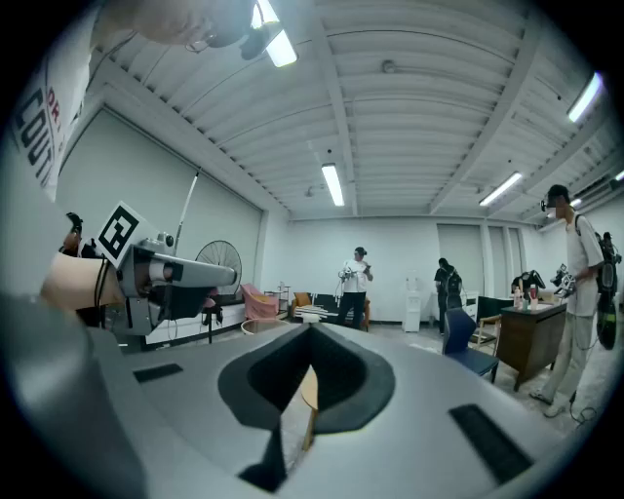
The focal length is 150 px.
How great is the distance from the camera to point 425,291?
2.989 metres

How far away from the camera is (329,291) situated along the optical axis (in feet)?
12.034

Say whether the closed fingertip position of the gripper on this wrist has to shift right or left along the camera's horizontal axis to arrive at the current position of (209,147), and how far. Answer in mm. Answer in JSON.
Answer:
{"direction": "left", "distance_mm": 1568}

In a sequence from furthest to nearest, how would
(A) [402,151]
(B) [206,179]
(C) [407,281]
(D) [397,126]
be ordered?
(C) [407,281], (B) [206,179], (A) [402,151], (D) [397,126]

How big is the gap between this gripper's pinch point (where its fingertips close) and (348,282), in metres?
2.481

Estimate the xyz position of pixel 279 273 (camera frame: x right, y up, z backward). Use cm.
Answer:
(-91.6, -61.8, -380.9)

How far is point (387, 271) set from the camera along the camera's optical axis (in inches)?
132.81

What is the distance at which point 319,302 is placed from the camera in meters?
3.601

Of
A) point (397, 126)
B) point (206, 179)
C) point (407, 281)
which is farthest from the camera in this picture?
point (407, 281)

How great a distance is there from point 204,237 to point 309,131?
7.331ft

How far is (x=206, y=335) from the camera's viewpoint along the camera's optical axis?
5.756 feet

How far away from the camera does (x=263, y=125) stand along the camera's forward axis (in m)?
1.505

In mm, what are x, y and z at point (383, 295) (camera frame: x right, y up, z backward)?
(1699, -1112, -3287)

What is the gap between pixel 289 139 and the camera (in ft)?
5.800

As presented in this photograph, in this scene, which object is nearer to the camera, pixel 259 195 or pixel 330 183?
pixel 330 183

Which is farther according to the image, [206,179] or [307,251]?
[307,251]

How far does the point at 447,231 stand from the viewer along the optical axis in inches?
121.96

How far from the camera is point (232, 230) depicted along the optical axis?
2.620 metres

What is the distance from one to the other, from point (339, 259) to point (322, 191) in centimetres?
175.0

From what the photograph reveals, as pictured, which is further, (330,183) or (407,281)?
(407,281)

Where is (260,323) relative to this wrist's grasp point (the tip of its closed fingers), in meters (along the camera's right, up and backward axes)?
(-0.692, -0.911, -1.652)

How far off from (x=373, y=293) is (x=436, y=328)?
1691mm

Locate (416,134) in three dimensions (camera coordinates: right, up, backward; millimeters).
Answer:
(1350, 1526, -1381)

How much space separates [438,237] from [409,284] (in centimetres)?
163.7

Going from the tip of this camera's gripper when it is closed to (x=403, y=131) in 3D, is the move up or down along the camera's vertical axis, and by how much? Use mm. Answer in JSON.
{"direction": "up", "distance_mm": 1587}

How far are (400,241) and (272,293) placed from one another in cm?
337.5

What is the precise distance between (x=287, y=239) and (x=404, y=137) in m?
3.563
